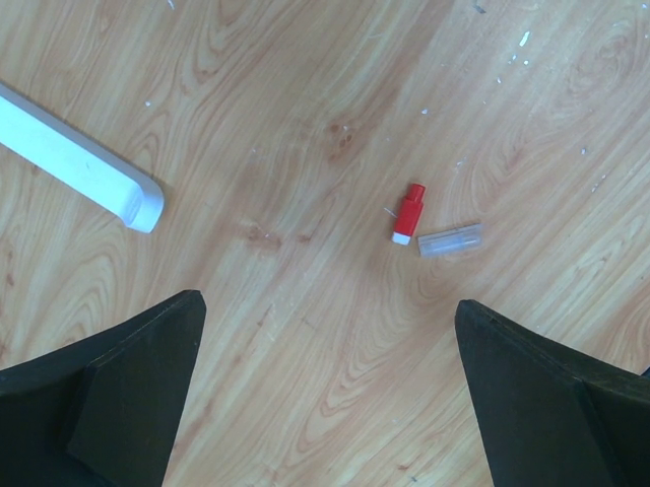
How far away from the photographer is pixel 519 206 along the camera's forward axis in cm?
28.8

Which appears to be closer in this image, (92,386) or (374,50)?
(92,386)

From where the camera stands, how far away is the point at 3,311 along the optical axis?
0.357 meters

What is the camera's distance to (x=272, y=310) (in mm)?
330

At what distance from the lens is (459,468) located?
0.350 m

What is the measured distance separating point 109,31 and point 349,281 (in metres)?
0.232

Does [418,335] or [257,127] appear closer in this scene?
[257,127]

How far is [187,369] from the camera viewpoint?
136mm

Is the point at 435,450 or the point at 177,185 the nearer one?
the point at 177,185

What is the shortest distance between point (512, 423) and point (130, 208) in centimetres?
26.8

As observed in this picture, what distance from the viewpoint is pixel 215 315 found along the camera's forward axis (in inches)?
13.24

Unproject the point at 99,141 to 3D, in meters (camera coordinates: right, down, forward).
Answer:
(-0.159, -0.072, 0.308)

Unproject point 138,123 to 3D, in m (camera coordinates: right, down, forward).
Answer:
(-0.128, -0.082, 0.301)

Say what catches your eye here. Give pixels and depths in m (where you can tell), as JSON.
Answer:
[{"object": "small red plastic cap", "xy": [409, 213], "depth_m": 0.287}, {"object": "white plastic handle", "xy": [43, 142], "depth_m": 0.291}, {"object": "clear plastic cap", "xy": [450, 239]}]

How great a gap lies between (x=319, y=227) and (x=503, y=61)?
0.513 ft

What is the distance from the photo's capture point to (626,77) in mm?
260

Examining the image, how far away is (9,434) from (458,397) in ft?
1.055

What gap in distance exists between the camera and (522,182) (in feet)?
0.930
